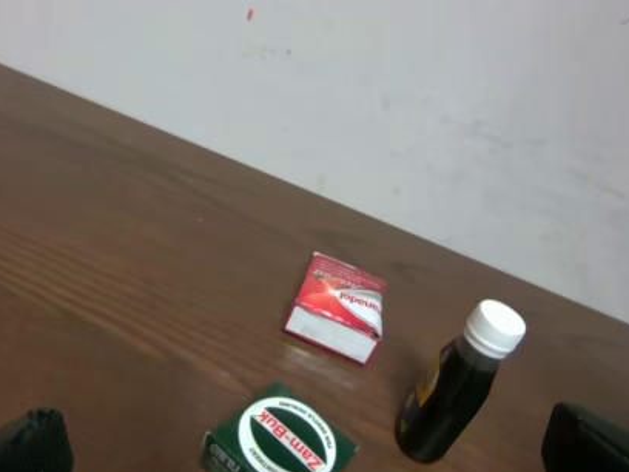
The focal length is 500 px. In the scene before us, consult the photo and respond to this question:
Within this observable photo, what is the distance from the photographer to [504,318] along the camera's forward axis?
11.15 inches

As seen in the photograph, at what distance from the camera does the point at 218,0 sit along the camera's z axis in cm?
53.7

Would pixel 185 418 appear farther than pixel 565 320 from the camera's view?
No

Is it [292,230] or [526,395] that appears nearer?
[526,395]

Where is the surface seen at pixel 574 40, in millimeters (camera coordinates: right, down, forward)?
(249, -187, 493)

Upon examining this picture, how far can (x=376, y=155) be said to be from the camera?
578 mm

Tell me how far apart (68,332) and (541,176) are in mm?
488

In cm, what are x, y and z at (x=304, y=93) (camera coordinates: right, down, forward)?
(-1.2, -15.8, 56.3)

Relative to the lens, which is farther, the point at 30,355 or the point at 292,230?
the point at 292,230

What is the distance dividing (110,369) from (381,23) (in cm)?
41.6

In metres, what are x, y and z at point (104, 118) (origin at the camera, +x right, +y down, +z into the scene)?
(-0.252, -0.141, 0.594)

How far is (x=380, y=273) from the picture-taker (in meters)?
0.51

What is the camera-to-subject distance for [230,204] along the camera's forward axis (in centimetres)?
52.2

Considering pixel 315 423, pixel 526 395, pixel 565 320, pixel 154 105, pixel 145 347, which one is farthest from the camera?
pixel 154 105

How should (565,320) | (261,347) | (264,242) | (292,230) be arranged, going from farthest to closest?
1. (565,320)
2. (292,230)
3. (264,242)
4. (261,347)

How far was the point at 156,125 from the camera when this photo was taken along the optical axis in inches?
24.27

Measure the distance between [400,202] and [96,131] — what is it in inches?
14.06

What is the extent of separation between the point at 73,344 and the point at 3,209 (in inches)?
6.21

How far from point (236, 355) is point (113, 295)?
0.321 feet

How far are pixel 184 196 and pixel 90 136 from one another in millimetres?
140

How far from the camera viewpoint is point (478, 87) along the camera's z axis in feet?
1.73

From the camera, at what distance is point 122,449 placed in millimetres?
255

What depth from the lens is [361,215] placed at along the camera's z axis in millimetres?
613
